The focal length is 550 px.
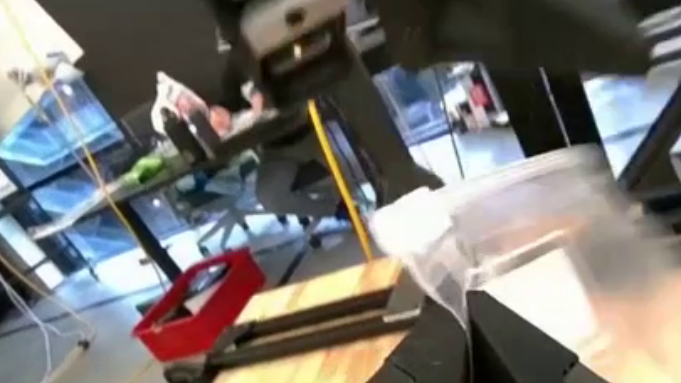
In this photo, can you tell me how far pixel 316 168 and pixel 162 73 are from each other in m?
1.407

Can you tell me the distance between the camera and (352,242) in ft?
8.886

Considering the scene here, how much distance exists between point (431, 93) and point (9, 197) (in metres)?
3.039

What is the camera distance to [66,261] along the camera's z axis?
432.9cm

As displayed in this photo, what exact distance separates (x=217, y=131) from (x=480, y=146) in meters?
1.518

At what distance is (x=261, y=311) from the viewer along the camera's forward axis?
87.6 cm

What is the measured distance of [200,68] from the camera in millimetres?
3497

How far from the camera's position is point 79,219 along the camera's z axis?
2.696 metres

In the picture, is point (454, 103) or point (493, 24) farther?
point (454, 103)

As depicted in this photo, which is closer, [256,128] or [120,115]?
[256,128]

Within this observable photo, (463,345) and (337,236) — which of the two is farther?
(337,236)

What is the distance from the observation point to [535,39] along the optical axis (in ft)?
0.431

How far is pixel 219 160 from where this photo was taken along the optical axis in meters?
2.145

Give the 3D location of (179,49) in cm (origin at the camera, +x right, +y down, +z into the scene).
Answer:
(-95.3, -84.8, 346.7)

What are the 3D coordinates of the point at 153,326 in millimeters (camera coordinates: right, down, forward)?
(-843, 622, 2564)

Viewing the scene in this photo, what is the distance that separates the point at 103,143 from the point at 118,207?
1450 millimetres

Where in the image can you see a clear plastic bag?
[538, 239]

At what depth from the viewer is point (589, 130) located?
1.094 meters
